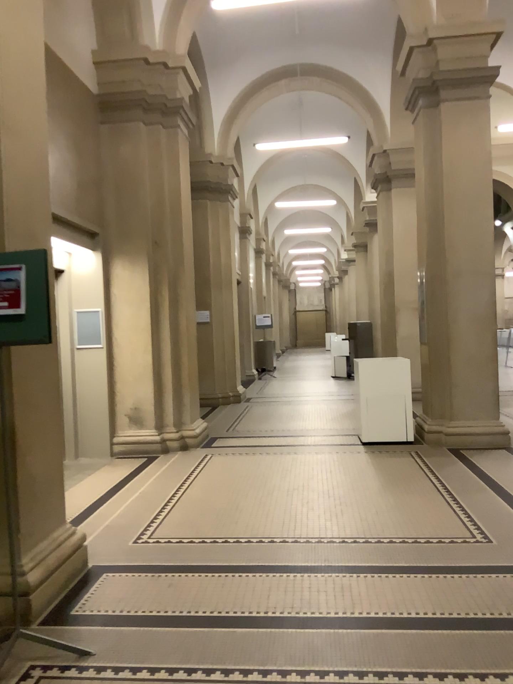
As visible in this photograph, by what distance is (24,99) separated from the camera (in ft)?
9.78

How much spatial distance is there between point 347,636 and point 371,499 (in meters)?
1.93

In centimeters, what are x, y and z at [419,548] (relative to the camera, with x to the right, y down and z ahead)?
(102, 131, 358)

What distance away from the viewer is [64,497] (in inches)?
142

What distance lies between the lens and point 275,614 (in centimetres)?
284

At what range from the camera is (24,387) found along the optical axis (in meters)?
2.98

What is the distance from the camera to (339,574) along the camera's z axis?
3268 mm

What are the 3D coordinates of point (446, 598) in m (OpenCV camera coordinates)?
(0.98, 1.34, 2.94)

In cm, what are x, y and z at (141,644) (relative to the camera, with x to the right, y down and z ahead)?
(-53, 140, 262)

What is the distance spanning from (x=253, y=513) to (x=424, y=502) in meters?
1.32

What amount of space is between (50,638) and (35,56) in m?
2.95

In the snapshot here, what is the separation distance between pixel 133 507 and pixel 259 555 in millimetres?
1415

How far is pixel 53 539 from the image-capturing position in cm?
325

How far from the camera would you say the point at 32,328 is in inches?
95.4

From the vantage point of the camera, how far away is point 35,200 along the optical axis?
3.10 meters

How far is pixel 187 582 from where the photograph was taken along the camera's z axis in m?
3.23

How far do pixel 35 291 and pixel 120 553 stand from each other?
205 cm
